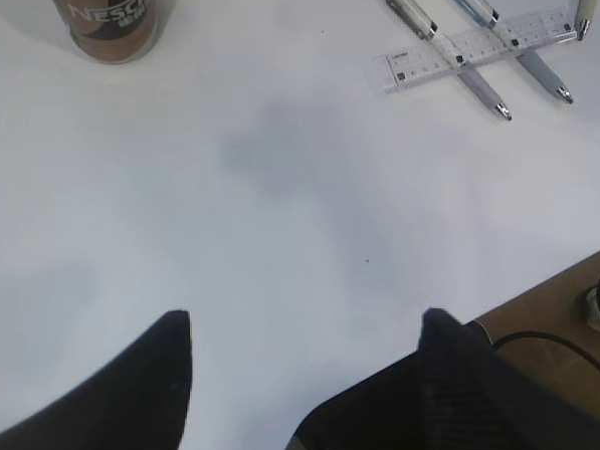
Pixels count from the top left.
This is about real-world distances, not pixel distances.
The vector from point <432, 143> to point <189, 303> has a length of 0.210 m.
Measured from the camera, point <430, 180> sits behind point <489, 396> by 0.282 m.
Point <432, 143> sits 0.369 m from the camera.
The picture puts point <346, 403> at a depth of 0.334 m.
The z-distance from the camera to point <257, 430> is 0.317 m.
